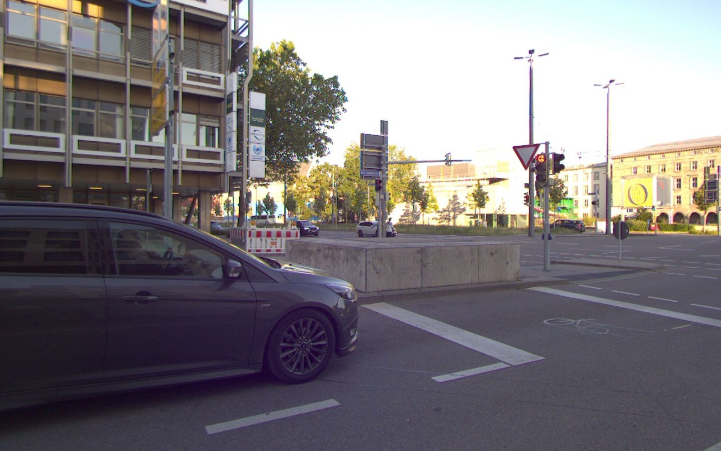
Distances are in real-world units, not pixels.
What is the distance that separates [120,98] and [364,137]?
13.7m

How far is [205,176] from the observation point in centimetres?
2516

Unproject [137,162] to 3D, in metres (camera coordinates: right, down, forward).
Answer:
(-11.26, -3.05, 22.05)

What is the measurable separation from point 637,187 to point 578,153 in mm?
39699

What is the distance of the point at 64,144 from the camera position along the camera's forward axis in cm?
2028

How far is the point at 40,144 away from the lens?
777 inches

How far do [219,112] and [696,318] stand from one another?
950 inches

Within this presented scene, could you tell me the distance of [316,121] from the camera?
4002 centimetres

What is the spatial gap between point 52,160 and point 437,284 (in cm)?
2083

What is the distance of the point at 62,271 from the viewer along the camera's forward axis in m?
2.90

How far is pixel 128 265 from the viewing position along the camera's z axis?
3860 mm

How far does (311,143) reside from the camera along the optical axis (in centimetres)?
3519

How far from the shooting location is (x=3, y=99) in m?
19.9

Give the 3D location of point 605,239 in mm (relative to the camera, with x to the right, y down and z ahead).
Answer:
(14199, 799, 26209)

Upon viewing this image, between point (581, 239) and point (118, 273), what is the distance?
1133 inches

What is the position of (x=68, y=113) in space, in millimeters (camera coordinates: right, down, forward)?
(-15872, -5830, 23625)

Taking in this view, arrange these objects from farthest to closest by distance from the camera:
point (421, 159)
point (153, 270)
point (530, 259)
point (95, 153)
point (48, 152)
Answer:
point (421, 159)
point (95, 153)
point (48, 152)
point (530, 259)
point (153, 270)

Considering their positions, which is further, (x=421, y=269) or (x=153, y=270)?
(x=421, y=269)

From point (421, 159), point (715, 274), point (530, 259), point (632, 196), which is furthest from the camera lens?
point (632, 196)

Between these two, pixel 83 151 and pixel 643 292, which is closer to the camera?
pixel 643 292

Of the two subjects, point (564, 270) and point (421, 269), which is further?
point (564, 270)

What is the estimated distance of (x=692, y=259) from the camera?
15128mm

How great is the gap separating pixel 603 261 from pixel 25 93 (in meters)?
26.1
